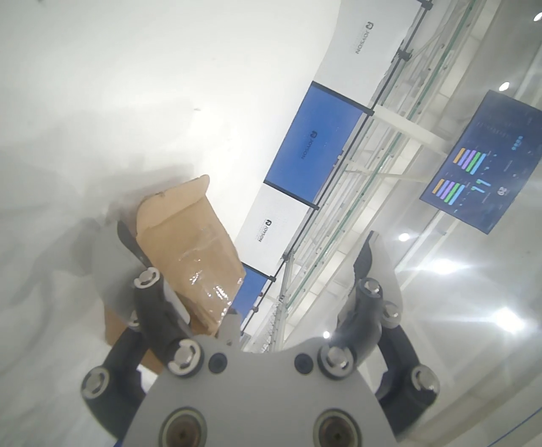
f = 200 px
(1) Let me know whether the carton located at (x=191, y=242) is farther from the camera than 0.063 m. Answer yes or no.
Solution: Yes
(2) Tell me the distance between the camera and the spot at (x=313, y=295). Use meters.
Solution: About 5.7 m
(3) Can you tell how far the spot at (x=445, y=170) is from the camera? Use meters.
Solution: About 2.5 m
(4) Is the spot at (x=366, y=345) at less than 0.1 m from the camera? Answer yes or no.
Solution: Yes
